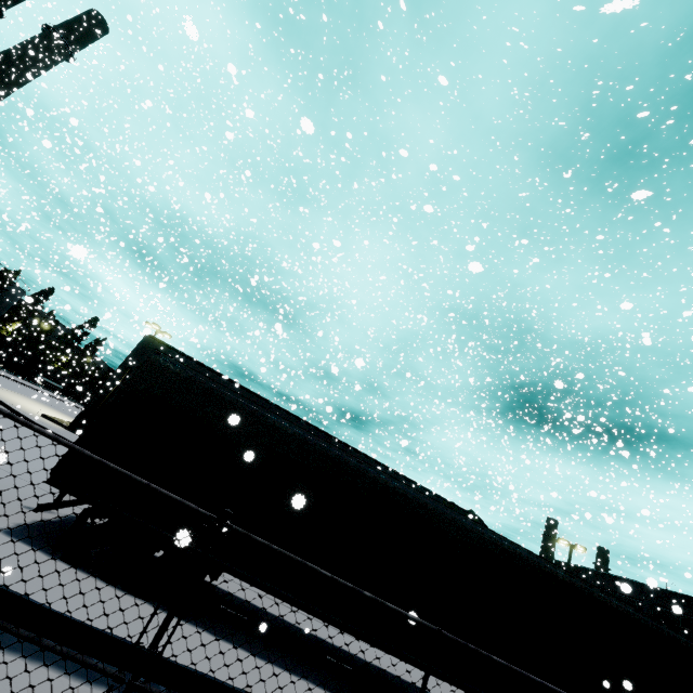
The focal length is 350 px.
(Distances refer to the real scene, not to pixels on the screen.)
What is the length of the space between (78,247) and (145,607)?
5.54m

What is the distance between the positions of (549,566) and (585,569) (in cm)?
7287

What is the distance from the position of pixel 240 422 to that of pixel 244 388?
20261mm

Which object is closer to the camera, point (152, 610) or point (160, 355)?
point (152, 610)

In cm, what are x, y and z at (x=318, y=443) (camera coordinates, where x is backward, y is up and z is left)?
(-734, -205, 59)

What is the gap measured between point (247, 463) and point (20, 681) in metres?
3.71

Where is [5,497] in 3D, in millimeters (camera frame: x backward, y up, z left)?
(-6992, -3048, 6872)

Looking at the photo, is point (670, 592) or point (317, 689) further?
point (670, 592)

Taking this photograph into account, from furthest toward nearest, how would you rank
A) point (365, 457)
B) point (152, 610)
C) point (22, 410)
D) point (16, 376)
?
point (16, 376) → point (365, 457) → point (22, 410) → point (152, 610)

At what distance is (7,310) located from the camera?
68.2 m

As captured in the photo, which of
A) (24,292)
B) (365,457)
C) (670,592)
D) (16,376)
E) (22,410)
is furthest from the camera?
(24,292)

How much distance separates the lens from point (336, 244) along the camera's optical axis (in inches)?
229

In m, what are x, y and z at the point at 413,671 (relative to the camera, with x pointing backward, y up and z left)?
(-9.62, -9.03, -1.85)

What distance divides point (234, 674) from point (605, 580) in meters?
75.8

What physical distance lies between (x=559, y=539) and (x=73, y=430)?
3901 cm

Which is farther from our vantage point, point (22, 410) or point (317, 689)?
point (22, 410)

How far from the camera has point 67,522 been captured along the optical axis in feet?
24.1

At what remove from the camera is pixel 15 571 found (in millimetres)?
4727

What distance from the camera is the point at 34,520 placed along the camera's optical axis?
6.61 metres

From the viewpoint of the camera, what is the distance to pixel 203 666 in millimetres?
4770

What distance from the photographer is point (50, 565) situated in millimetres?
5305

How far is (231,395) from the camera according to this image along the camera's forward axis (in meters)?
7.20

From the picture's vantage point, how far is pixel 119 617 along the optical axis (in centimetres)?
489
